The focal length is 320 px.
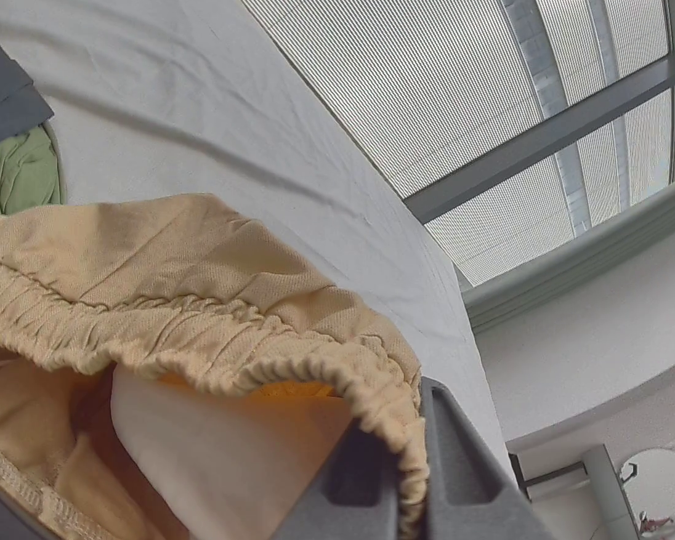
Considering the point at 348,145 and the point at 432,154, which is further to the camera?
the point at 432,154

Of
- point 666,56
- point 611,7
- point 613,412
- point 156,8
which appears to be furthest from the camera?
point 613,412

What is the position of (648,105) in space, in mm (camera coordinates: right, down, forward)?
(1519, -770, 959)

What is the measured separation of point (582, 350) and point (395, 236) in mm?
1549

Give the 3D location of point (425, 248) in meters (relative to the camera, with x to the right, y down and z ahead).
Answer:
(0.376, -0.088, 1.331)

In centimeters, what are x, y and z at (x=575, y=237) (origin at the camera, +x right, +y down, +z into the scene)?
(140.2, -15.3, 155.9)

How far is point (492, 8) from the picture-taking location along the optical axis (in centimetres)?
80.7

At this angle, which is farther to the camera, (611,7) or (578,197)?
(578,197)

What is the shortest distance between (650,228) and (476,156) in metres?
1.300

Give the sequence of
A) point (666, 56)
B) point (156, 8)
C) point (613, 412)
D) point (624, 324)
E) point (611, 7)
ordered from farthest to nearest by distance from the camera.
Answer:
point (613, 412)
point (624, 324)
point (666, 56)
point (611, 7)
point (156, 8)

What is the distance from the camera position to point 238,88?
0.586m

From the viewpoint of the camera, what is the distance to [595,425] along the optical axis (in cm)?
180.0

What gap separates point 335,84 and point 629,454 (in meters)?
2.984

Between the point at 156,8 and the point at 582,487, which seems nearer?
the point at 156,8

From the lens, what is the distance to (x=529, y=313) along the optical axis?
6.319 ft

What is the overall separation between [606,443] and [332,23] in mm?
3032

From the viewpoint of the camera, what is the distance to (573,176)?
1.281 metres

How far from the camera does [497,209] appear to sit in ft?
4.757

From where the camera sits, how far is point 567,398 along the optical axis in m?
1.567

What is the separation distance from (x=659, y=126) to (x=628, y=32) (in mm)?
611

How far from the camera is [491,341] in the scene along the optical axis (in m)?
2.042

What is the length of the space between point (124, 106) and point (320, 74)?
888mm

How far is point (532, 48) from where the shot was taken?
91.0cm
